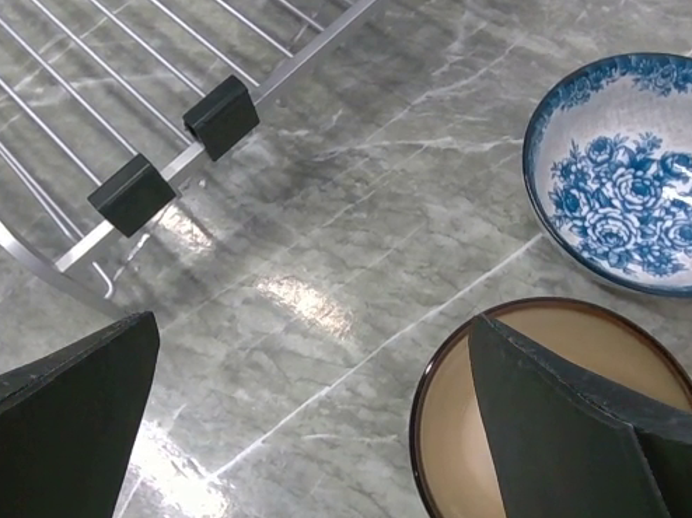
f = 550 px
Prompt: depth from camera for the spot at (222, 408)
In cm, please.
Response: Depth: 28.0 centimetres.

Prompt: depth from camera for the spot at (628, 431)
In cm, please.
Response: Depth: 7.4 centimetres.

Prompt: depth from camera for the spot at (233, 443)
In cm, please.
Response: Depth: 27.4 centimetres.

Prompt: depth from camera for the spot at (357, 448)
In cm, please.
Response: Depth: 26.9 centimetres.

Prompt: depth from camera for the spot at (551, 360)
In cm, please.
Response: Depth: 11.0 centimetres.

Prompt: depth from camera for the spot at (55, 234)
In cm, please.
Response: Depth: 31.8 centimetres.

